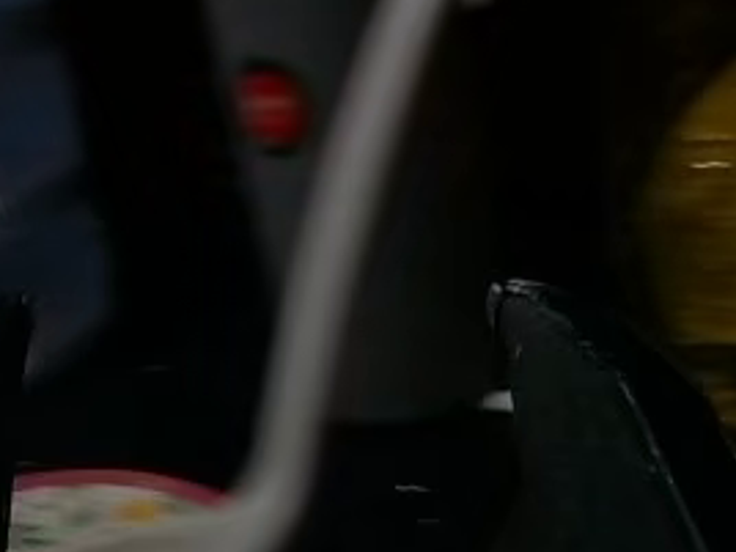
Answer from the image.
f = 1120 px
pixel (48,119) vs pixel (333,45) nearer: pixel (333,45)
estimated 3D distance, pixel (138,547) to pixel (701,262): 10.5 inches
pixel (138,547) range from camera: 17.3 inches
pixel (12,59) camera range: 24.3 inches
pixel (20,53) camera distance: 24.4 inches
